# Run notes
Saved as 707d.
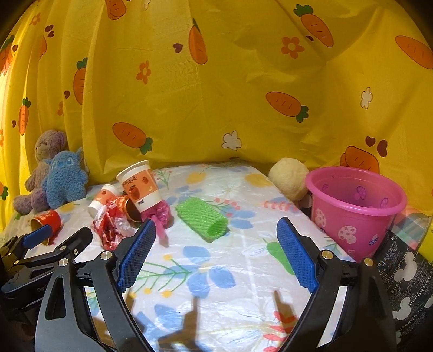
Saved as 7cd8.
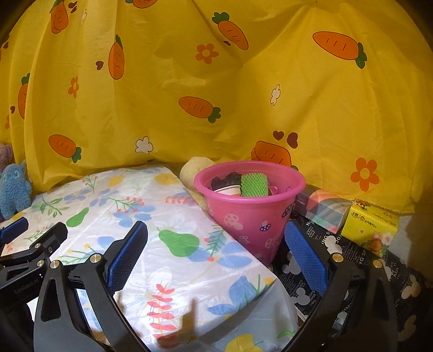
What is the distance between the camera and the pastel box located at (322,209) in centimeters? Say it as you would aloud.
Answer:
Thirty-five centimetres.
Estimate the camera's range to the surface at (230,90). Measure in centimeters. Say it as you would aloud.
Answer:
Fifty-nine centimetres.
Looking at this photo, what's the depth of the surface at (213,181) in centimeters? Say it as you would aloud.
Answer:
Forty centimetres.
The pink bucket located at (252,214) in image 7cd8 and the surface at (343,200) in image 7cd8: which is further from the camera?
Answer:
The surface at (343,200) in image 7cd8.
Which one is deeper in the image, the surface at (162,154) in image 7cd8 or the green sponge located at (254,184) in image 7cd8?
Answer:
The surface at (162,154) in image 7cd8.
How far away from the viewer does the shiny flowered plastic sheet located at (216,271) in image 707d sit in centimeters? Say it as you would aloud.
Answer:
Twenty-one centimetres.
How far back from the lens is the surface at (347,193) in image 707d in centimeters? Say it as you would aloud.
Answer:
Thirty-four centimetres.
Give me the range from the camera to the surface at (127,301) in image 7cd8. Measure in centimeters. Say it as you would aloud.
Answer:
Sixteen centimetres.
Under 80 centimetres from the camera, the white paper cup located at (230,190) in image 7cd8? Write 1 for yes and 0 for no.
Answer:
1
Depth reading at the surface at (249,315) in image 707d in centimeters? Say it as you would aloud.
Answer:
Fourteen centimetres.
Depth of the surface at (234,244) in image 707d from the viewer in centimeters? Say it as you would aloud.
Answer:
Twenty-six centimetres.
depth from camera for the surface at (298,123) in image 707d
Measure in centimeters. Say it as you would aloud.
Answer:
Fifty-four centimetres.
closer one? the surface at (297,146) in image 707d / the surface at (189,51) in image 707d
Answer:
The surface at (189,51) in image 707d.
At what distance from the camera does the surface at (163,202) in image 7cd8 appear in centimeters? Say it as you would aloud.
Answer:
Forty centimetres.
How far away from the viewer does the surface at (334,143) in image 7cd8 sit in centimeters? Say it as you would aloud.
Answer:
Thirty-five centimetres.
